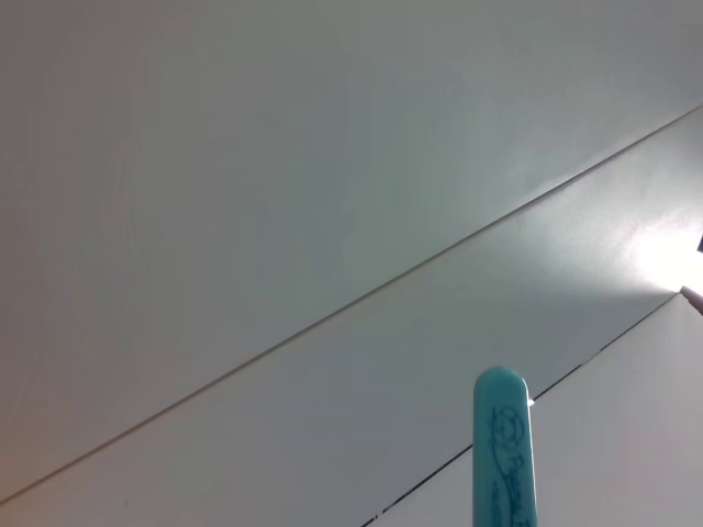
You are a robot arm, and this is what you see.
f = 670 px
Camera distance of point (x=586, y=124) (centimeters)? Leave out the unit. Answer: 63.0
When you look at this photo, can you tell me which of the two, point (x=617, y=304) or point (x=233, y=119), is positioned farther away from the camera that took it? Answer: point (x=617, y=304)
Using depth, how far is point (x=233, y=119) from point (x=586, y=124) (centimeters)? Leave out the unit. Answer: 37.5
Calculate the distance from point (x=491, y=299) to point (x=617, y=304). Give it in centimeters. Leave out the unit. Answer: 32.3
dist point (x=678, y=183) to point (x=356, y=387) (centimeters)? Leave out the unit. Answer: 49.4
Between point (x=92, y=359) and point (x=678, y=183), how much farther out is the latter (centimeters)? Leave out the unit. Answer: 40.0
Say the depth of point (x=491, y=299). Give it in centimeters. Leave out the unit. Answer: 72.1
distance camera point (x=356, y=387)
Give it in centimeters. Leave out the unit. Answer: 65.7
